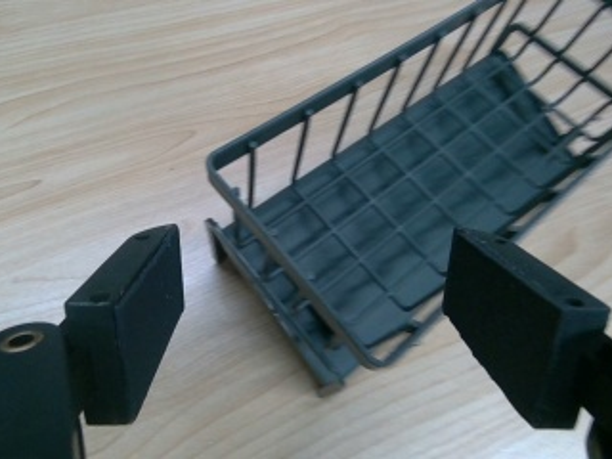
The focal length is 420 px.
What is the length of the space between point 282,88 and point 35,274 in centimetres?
19.8

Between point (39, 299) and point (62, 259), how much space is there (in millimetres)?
24

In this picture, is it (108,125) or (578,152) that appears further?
(578,152)

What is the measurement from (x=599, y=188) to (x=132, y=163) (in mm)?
314

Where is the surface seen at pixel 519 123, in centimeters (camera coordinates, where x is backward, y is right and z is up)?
(-28.3, 14.0, 7.0)

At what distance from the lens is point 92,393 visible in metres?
0.070

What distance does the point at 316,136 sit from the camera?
0.930 ft

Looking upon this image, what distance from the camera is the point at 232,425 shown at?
0.660 feet

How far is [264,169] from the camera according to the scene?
26.6 cm

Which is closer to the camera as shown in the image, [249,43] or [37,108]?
[37,108]

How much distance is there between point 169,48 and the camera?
298 mm

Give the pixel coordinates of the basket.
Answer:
(349, 90)

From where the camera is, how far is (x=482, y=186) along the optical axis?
0.855ft

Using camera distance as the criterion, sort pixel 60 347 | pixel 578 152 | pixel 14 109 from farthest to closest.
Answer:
pixel 578 152
pixel 14 109
pixel 60 347

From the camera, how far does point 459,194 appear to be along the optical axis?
0.256 metres

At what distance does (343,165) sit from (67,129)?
17.8 centimetres

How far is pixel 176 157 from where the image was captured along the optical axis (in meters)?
0.260

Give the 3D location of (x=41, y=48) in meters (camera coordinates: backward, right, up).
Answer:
(-0.280, -0.188, 0.129)
